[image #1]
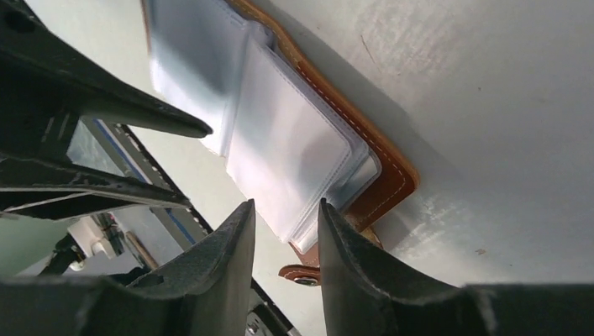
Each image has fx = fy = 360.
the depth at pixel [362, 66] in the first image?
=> About 11.5 cm.
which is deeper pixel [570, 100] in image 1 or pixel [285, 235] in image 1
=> Farther: pixel [285, 235] in image 1
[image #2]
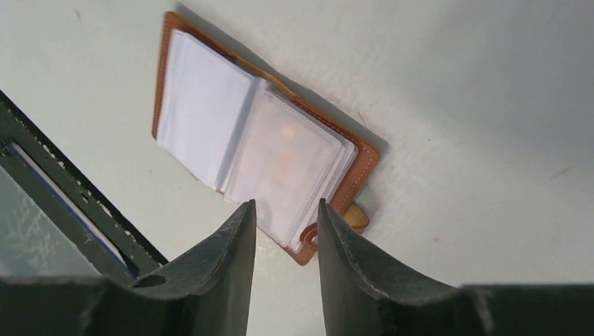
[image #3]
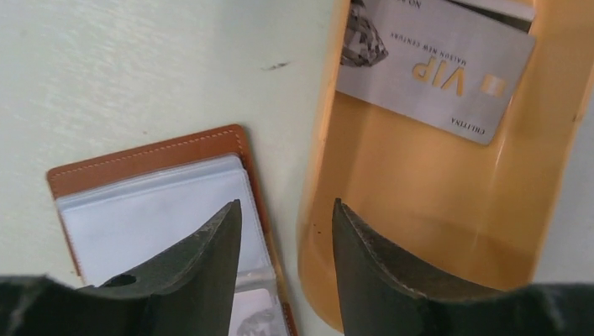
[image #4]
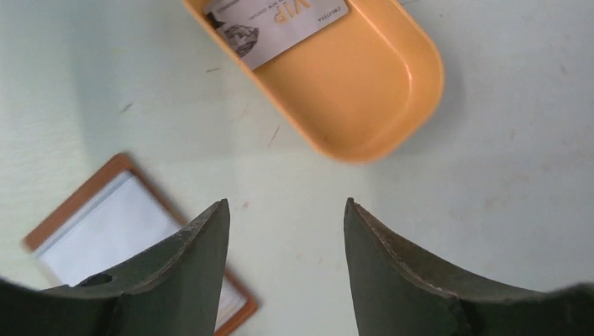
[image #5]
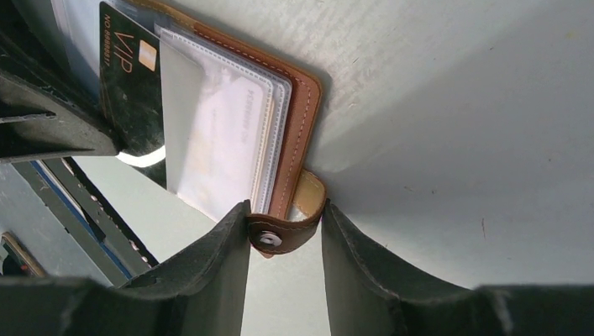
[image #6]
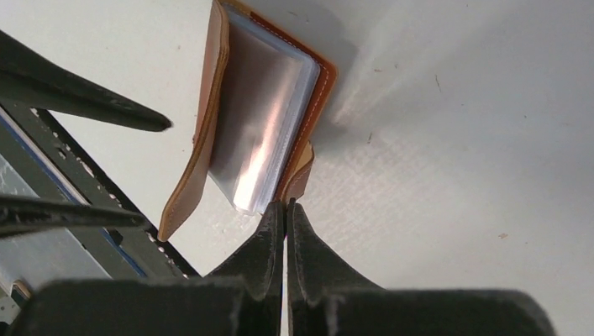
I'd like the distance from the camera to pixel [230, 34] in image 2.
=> I'd say 21.2 cm.
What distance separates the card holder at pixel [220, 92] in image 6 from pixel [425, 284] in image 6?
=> approx 14.9 cm
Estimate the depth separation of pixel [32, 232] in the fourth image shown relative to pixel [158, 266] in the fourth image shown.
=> 18.6 cm more distance.
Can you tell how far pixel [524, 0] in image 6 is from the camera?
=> Pixel [524, 0] in image 6 sits about 12.8 cm away.
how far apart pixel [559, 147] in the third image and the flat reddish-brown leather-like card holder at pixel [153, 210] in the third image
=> 18.8 cm or so.
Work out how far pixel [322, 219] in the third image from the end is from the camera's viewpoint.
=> About 27.9 cm.
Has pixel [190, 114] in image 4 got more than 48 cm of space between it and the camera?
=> No.
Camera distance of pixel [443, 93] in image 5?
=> The depth is 10.5 cm.
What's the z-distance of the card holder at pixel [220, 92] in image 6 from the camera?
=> Estimated at 15.9 cm.
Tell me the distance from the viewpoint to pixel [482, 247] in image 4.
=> It's about 28.7 cm away.
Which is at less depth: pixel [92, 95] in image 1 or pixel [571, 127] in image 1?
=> Pretty sure it's pixel [571, 127] in image 1.
